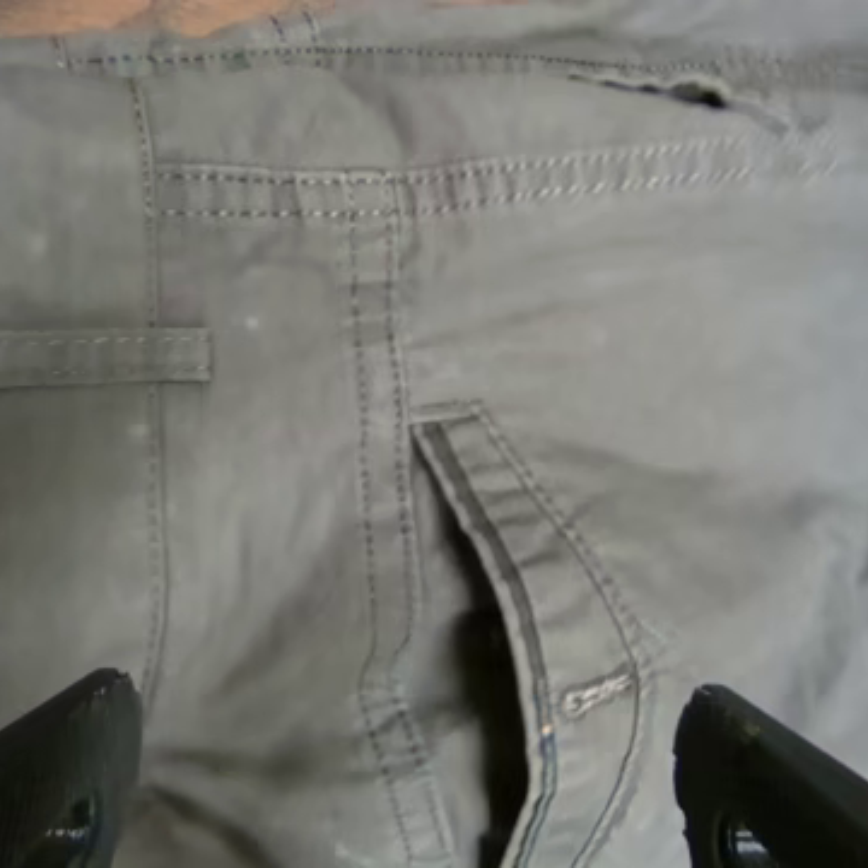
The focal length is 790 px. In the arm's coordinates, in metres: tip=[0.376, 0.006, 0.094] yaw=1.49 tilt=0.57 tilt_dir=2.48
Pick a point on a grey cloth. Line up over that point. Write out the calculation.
Grey cloth: pixel (666, 382)
Spot straight below the gripper: (273, 580)
Offset right in the image ≈ 0.117 m
Offset up in the image ≈ 0.053 m
Image right, in the arm's axes = (cos(yaw), sin(yaw)) = (cos(1.49), sin(1.49)) = (0.081, 0.997)
Image up, in the arm's axes = (-sin(yaw), cos(yaw)) = (-0.997, 0.081)
Move = offset right × image right + offset up × image up = 0.117 × (0.081, 0.997) + 0.053 × (-0.997, 0.081) = (-0.043, 0.121) m
Target = tip + move = (0.376, 0.006) + (-0.043, 0.121) = (0.333, 0.127) m
Length of the move = √((-0.043)² + 0.121²) = 0.128 m
Lined up before moving (within 0.02 m)? 0.128 ≥ 0.02, so no
